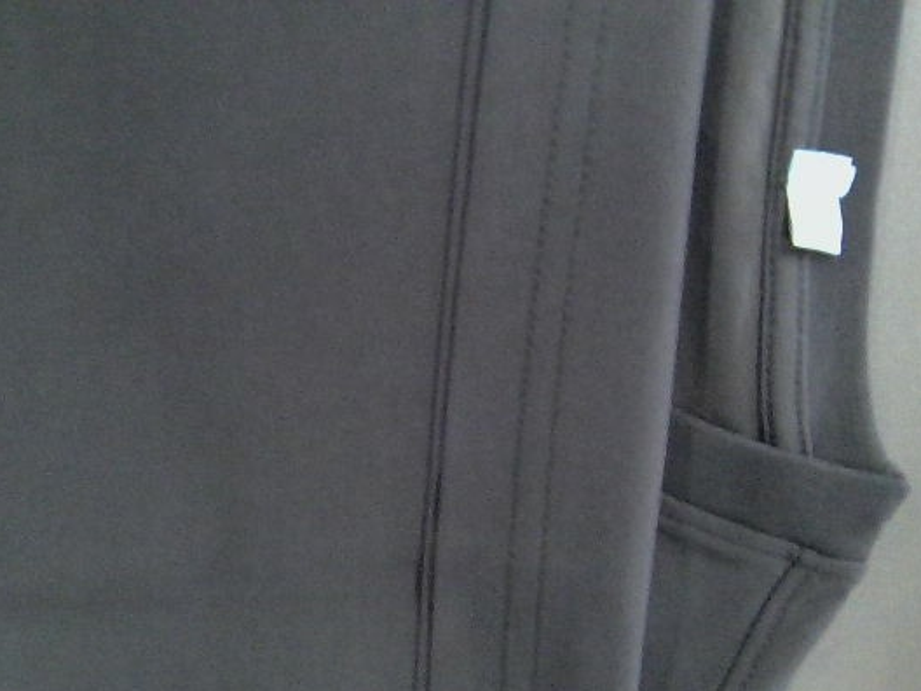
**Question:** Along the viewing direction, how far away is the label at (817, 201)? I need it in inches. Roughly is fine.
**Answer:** About 6 in.

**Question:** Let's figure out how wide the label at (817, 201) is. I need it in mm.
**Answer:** About 12 mm.

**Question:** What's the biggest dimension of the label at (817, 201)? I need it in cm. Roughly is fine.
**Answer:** About 2 cm.

